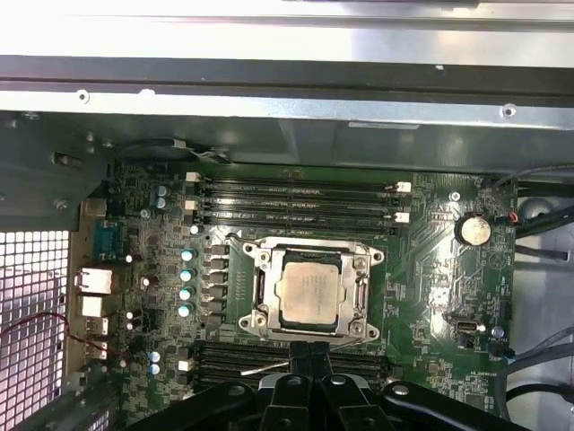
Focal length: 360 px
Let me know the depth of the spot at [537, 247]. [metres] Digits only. 0.264
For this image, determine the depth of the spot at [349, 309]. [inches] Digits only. 9.9
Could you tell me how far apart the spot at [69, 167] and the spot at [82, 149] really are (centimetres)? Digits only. 1.4
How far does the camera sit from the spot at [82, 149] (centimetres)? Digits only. 20.4
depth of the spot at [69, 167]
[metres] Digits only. 0.196
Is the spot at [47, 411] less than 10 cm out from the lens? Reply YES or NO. NO
